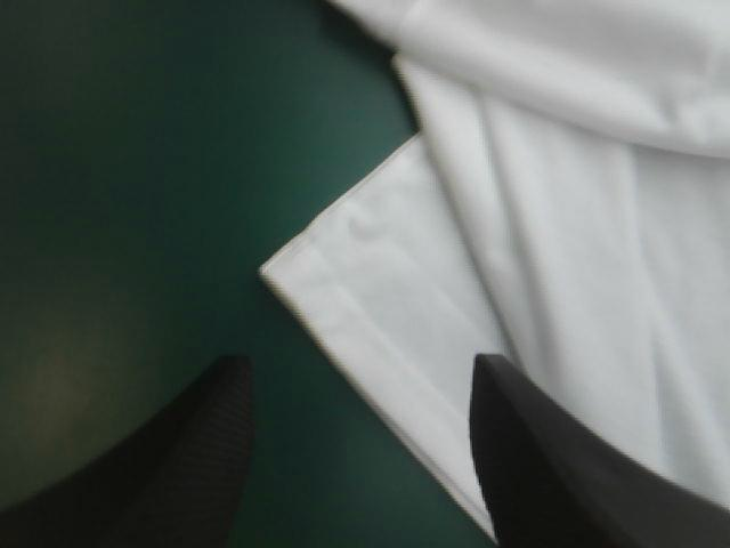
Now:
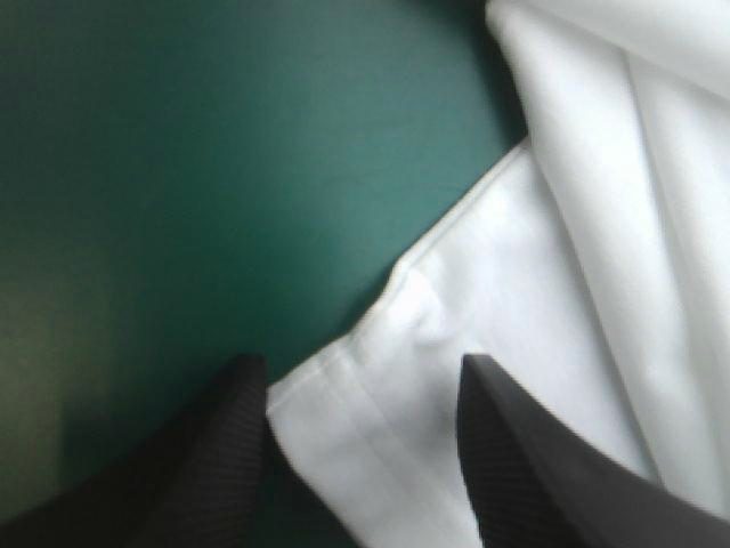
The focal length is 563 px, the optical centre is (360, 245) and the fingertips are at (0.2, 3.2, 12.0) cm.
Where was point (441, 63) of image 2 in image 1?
[368, 89]
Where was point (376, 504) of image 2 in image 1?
[329, 320]
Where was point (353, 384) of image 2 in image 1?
[314, 253]
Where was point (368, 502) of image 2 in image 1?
[324, 318]
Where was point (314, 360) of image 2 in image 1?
[288, 244]
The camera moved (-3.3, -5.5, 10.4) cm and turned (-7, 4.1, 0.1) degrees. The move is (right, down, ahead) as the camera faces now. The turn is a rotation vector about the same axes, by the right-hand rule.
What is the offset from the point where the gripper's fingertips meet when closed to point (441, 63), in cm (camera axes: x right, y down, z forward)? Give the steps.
In image 1: (368, 89)
Lens distortion: small
Without the rotation = (368, 89) rotated by (7, -4.1, -0.1) degrees = (327, 12)
Parallax in x = 327 - 441 = -114 px
Pixels from centre = 327 - 360 = -33 px
Depth = (focal length * move right - pixels from centre * move ahead) / parallax = (563 * (-3.3) - (-33) * 10.4) / (-114) = (-1857.9 - (-343.2)) / (-114) = -1514.7 / (-114) = 13.3 cm
Right of the camera = (x - centre x) * depth / focal length = (441 - 360) * 13.3 / 563 = 1.9 cm
Down from the camera = (y - centre y) * depth / focal length = (63 - 245) * 13.3 / 563 = -4.3 cm
Offset = (right, down, depth) - fingertips = (1.9, -4.3, 13.3) - (0.2, 3.2, 12.0) = (1.7, -7.5, 1.3) cm
Would closing now pinch that exact spot? no
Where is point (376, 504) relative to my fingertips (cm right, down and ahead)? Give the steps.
In image 1: (329, 320)
Lens distortion: small
Without the rotation = (329, 320) rotated by (7, -4.1, -0.1) degrees = (289, 251)
Parallax in y = 251 - 504 = -253 px
Pixels from centre = 251 - 245 = 6 px
Depth = (focal length * move down - pixels from centre * move ahead) / parallax = (563 * (-5.5) - 6 * 10.4) / (-253) = (-3096.5 - 62.4) / (-253) = -3158.9 / (-253) = 12.5 cm
Right of the camera = (x - centre x) * depth / focal length = (376 - 360) * 12.5 / 563 = 0.4 cm
Down from the camera = (y - centre y) * depth / focal length = (504 - 245) * 12.5 / 563 = 5.8 cm
Offset = (right, down, depth) - fingertips = (0.4, 5.8, 12.5) - (0.2, 3.2, 12.0) = (0.2, 2.6, 0.5) cm
Would closing now pinch that exact spot? no
